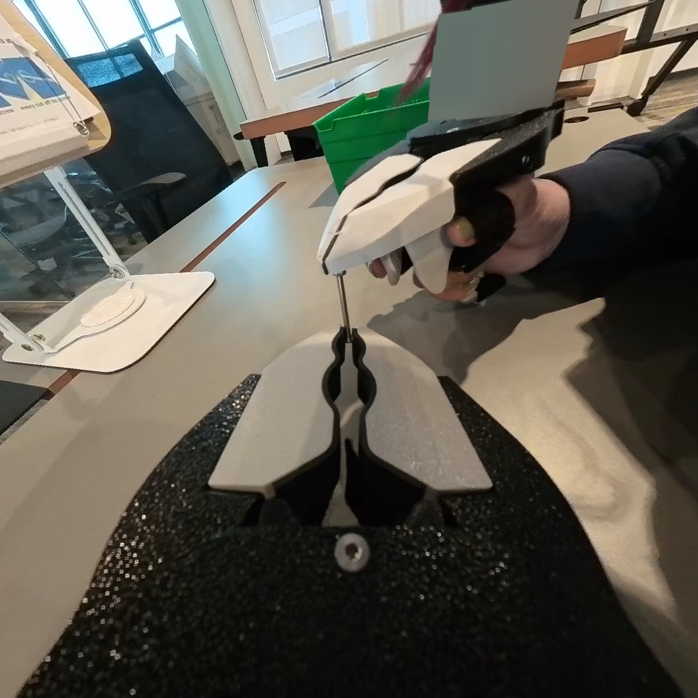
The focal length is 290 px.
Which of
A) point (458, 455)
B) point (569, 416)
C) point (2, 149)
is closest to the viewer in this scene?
point (458, 455)

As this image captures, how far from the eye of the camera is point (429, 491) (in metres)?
0.063

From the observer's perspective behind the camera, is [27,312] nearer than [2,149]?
No

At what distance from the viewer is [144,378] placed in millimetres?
265

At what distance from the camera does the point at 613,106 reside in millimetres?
565

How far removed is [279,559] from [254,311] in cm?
27.9

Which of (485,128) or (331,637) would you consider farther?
(485,128)

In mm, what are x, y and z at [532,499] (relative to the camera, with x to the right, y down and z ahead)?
(39, 32, 62)

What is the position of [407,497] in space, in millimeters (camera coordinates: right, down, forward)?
(14, 34, 68)

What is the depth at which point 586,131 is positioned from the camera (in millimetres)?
449

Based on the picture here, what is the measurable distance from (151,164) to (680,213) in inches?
50.94

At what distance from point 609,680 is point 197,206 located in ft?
4.395

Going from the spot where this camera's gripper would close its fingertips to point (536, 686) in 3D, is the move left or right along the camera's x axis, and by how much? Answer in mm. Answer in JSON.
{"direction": "right", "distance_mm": 23}

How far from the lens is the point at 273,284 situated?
33.3cm

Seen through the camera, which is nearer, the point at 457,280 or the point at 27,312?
the point at 457,280

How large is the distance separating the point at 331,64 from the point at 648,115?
9.819 ft

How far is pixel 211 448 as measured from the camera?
0.072 m

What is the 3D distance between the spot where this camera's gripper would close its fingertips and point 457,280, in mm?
87

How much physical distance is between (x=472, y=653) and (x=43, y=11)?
657.6cm

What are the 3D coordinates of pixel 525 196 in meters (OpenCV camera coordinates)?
(0.092, -0.079, 0.152)

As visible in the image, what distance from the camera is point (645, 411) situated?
15.6 cm

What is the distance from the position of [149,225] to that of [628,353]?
1.207 meters

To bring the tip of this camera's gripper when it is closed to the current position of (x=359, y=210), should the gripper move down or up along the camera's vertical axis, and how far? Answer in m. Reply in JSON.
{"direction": "up", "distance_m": 0.047}

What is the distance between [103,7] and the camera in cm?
339.6

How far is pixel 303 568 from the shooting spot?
0.156ft

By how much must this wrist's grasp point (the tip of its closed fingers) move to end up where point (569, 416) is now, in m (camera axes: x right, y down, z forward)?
(0.122, 0.047, 0.018)

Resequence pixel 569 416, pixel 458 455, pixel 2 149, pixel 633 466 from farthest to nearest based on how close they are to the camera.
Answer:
pixel 2 149 > pixel 569 416 > pixel 633 466 > pixel 458 455
